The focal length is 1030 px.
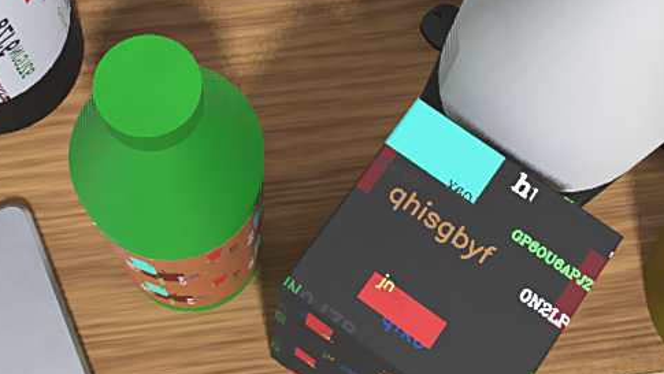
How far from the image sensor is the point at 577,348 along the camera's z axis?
0.48 metres

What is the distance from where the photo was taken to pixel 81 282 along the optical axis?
470 mm

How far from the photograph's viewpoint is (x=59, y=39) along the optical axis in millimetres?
448

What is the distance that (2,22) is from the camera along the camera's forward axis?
389mm

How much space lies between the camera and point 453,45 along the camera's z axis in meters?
0.32

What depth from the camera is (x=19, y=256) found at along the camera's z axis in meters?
0.46

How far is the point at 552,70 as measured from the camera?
28.3 centimetres
